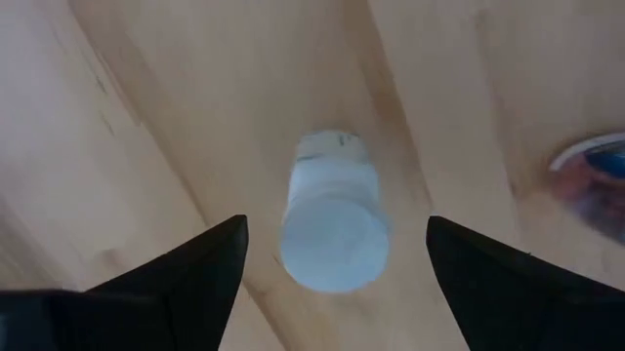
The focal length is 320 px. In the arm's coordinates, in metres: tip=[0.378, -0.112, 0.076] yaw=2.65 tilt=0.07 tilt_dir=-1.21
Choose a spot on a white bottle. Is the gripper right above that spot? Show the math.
White bottle: at (334, 219)
Going straight down, the gripper lands at: (343, 233)
Error right in the image ~ -0.003 m
Error up in the image ~ 0.006 m
Image right, in the arm's axes = (cos(yaw), sin(yaw)) = (cos(2.65), sin(2.65)) = (-0.882, 0.472)
Image up, in the arm's axes = (-sin(yaw), cos(yaw)) = (-0.472, -0.882)
Move = error right * image right + error up * image up = -0.003 * (-0.882, 0.472) + 0.006 * (-0.472, -0.882) = (0.000, -0.007) m
New position = tip + move = (0.378, -0.112) + (0.000, -0.007) = (0.378, -0.119) m
Distance to move = sqrt(0.000**2 + (-0.007)**2) = 0.007 m
Lined up (within 0.02 m)? 0.007 < 0.02, so yes
